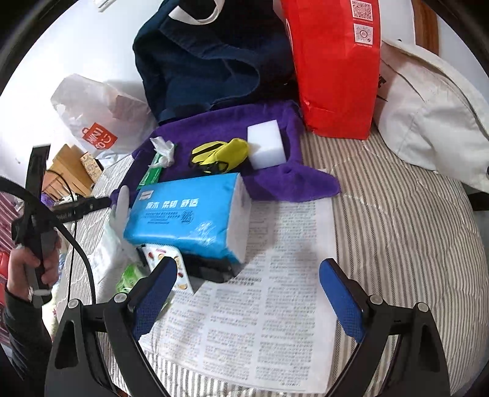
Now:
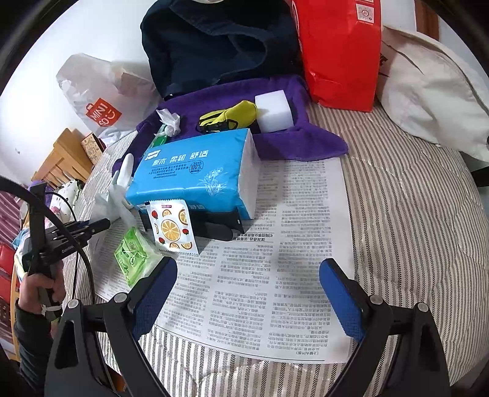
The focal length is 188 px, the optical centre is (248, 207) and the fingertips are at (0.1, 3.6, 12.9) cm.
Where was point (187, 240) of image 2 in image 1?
[183, 282]
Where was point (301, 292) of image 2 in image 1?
[285, 334]
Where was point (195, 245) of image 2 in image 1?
[190, 286]
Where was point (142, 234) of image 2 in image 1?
[140, 269]
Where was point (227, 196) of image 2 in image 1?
[217, 249]
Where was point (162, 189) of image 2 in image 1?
[156, 235]
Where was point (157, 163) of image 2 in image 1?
[150, 207]
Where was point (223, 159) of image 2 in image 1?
[212, 210]
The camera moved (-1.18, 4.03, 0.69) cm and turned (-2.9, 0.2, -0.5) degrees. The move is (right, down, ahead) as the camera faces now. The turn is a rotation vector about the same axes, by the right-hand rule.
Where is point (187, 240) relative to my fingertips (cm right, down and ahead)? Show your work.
Match in image 1: (183, 282)
Lens distortion: too large to triangulate
Depth ~ 19.2 cm
Right of the camera ~ -6.5 cm
Down from the camera ~ 3.5 cm
Offset = (right, down, depth) - fingertips = (-6.5, 3.5, 19.2) - (0.1, 3.6, 12.9) = (-6.6, -0.1, 6.3) cm
Between the fingers? no
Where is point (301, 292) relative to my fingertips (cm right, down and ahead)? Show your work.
Match in image 1: (285, 334)
Lens distortion: too large to triangulate
Depth ~ 14.9 cm
Right of the camera ~ 4.6 cm
Down from the camera ~ 7.5 cm
Offset = (right, down, depth) - fingertips = (4.6, 7.5, 14.9) - (0.1, 3.6, 12.9) = (4.5, 3.9, 2.0) cm
Between the fingers? no
